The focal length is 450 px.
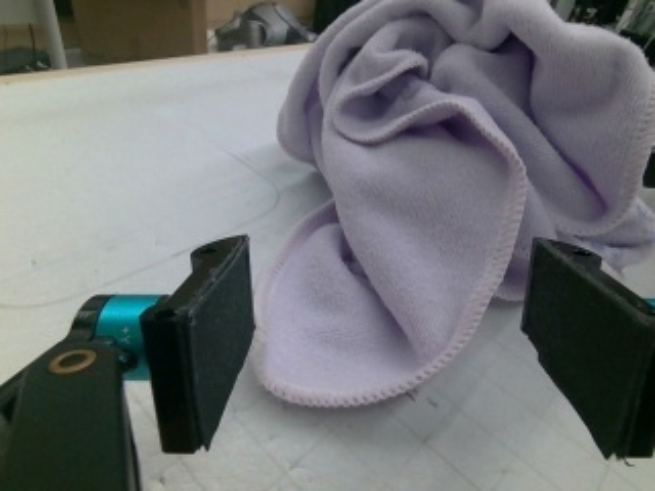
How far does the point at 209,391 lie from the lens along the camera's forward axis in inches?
2.99

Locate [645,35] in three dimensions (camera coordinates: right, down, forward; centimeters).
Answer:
(205.1, -135.3, 275.2)

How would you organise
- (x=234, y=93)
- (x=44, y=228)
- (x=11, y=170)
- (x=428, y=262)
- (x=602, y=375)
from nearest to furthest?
(x=602, y=375) → (x=428, y=262) → (x=44, y=228) → (x=11, y=170) → (x=234, y=93)

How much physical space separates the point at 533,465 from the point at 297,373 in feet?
0.268

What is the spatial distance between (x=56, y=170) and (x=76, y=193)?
0.089 ft

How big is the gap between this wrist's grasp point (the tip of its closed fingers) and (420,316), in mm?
34

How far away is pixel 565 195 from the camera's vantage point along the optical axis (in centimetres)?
16.6

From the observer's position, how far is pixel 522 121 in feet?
0.543

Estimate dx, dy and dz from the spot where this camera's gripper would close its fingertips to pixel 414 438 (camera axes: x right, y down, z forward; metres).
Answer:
(0.014, 0.055, 0.030)

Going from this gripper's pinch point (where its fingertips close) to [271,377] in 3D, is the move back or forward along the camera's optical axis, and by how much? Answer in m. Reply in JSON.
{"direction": "forward", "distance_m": 0.033}

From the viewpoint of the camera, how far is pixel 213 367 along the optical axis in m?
0.077

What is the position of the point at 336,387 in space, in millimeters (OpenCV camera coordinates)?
(3, 46, 145)

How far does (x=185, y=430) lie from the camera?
7.2 centimetres

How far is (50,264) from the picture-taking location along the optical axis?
0.185 metres

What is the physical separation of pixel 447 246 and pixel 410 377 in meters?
0.044

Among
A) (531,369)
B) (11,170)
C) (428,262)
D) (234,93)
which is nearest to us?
(428,262)

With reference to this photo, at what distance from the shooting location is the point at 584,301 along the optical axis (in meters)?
0.078

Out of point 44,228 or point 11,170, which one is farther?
point 11,170

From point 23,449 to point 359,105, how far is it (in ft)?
0.526

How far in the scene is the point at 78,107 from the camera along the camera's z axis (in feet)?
0.997

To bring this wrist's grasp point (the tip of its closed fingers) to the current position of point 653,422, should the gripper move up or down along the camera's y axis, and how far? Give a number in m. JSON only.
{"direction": "down", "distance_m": 0.020}

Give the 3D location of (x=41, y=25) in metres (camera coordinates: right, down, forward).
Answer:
(-1.005, -0.777, 1.600)

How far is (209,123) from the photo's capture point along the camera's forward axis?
1.017 ft

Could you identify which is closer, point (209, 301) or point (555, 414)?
point (209, 301)

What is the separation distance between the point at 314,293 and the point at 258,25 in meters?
2.438

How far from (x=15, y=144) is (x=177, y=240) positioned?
0.129 meters

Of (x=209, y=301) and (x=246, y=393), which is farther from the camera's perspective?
(x=246, y=393)
